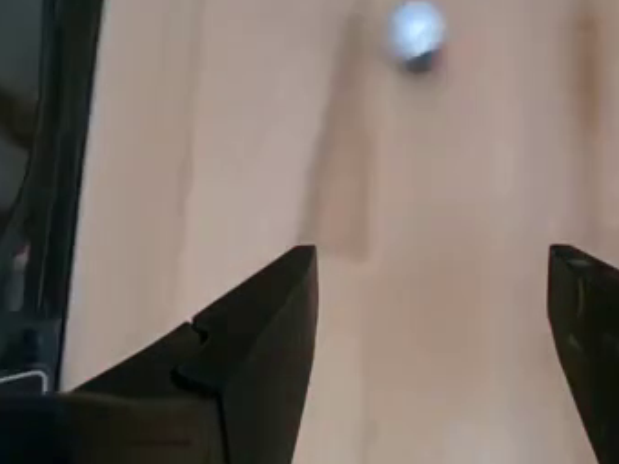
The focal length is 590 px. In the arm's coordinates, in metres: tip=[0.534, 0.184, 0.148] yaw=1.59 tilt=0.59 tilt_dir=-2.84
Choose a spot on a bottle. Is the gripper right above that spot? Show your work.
Bottle: pixel (416, 31)
Where the gripper would land: (469, 281)
Gap right in the image ≈ -0.015 m
Gap up in the image ≈ 0.089 m
Image right, in the arm's axes = (cos(yaw), sin(yaw)) = (cos(1.59), sin(1.59)) = (-0.019, 1.000)
Image up, in the arm's axes = (-sin(yaw), cos(yaw)) = (-1.000, -0.019)
Move = gap right × image right + gap up × image up = -0.015 × (-0.019, 1.000) + 0.089 × (-1.000, -0.019) = (-0.089, -0.017) m
Target = tip + move = (0.534, 0.184) + (-0.089, -0.017) = (0.445, 0.167) m
Distance to move = √((-0.089)² + (-0.017)²) = 0.091 m
Lined up (within 0.02 m)? 0.091 ≥ 0.02, so no
